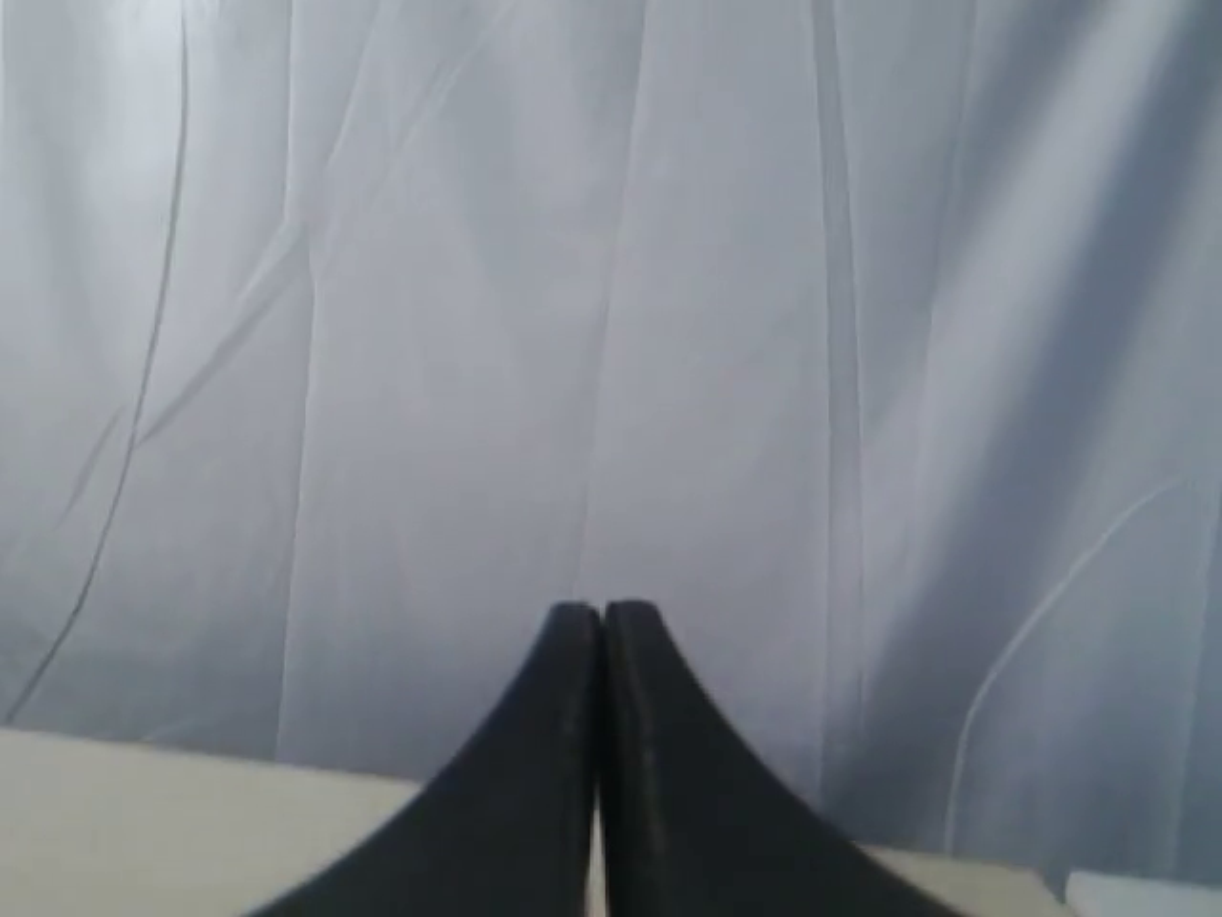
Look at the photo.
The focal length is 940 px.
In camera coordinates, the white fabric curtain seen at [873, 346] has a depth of 73 centimetres.
